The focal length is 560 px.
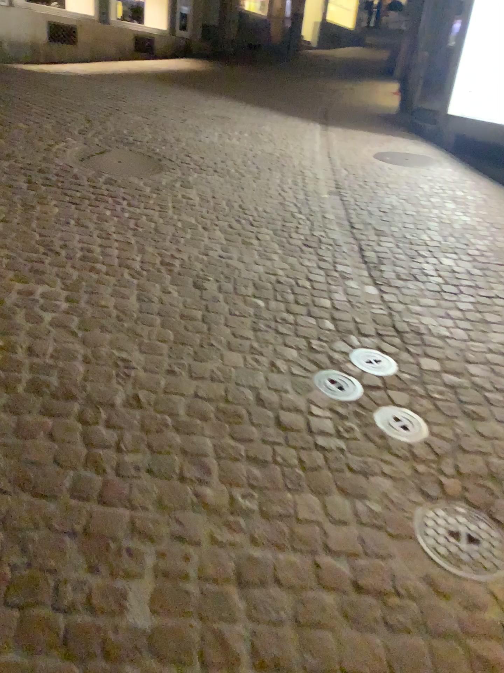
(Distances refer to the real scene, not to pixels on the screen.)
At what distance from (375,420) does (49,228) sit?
6.53ft

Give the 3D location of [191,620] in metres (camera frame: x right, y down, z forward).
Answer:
(-0.14, 0.67, 1.29)

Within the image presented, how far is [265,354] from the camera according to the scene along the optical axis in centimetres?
233

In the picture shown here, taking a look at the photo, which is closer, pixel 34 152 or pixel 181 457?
pixel 181 457

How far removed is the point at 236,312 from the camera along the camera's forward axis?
2.59 meters

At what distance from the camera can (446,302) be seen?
10.1 feet

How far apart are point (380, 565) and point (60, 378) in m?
1.20

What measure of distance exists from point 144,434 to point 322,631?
797 millimetres

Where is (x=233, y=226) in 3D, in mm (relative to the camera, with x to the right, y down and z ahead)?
(-111, -657, 3561)

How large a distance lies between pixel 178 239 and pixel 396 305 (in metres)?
1.27

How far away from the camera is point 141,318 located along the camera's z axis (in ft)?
7.85

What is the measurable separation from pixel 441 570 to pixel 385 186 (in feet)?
13.2

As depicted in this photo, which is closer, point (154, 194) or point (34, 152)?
point (154, 194)

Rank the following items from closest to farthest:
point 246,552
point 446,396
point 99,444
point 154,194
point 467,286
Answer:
point 246,552 < point 99,444 < point 446,396 < point 467,286 < point 154,194

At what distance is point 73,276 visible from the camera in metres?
2.59

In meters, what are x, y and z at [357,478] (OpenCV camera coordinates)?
(0.34, 0.48, 1.80)

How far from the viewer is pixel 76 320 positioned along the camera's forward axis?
228cm

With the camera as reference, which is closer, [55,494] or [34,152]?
[55,494]

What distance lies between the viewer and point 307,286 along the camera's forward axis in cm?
299

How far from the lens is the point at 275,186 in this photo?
4.48m

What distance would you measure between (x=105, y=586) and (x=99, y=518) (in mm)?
201

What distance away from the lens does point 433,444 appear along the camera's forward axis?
202 centimetres

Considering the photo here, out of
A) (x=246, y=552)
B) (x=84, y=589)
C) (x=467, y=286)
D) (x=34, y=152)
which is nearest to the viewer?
(x=84, y=589)
